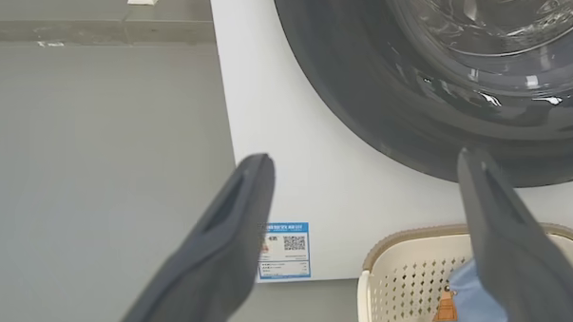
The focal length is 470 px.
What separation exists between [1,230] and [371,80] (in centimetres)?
60.8

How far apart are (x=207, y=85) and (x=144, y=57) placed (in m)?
0.211

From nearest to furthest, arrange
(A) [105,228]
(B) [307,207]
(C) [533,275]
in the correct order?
(C) [533,275]
(B) [307,207]
(A) [105,228]

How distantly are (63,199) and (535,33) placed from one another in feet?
2.339

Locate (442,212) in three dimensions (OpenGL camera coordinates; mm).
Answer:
(177, -61, -529)

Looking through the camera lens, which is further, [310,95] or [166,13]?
[166,13]

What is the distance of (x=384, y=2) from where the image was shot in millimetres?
381

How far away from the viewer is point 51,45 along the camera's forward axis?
46.99 inches

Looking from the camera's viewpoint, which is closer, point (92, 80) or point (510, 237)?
point (510, 237)

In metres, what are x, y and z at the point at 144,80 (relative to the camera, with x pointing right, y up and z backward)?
(-0.298, 0.174, -1.053)

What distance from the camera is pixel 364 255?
1.903 ft

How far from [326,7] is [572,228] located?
38.3 cm

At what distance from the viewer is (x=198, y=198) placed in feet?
2.540

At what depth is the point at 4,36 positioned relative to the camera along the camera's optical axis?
45.54 inches

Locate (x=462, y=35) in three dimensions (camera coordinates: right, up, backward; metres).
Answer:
(0.169, 0.119, -0.424)

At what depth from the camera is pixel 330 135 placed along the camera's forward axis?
0.464m

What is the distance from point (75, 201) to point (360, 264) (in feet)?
1.504

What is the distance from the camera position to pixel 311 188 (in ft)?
1.676

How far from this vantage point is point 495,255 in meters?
0.077

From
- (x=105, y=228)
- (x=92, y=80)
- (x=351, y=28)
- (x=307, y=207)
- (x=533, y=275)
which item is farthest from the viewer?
(x=92, y=80)

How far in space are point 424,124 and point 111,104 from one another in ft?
2.414

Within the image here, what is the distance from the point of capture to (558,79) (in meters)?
0.428

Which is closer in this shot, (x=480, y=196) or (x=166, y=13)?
(x=480, y=196)
